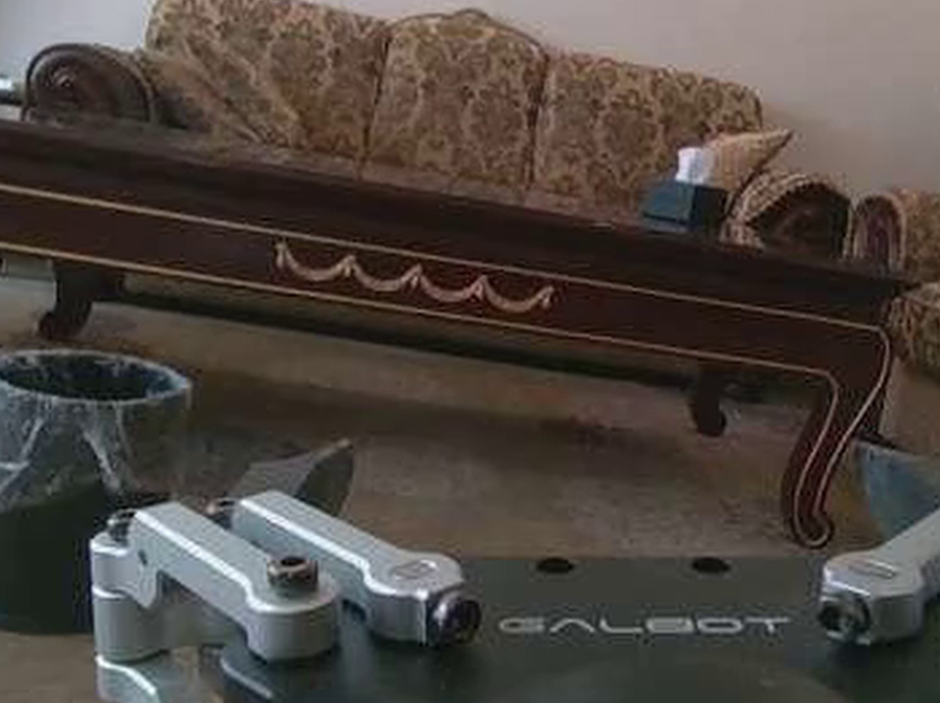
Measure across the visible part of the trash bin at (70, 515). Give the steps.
Physical size ≈ 33.5 cm
Edges: (69, 632), (73, 352)
Size in the image = √((73 − 69)² + (632 − 352)²) = 280 px
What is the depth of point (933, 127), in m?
3.98
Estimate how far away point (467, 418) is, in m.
2.29
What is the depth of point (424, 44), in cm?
347.6
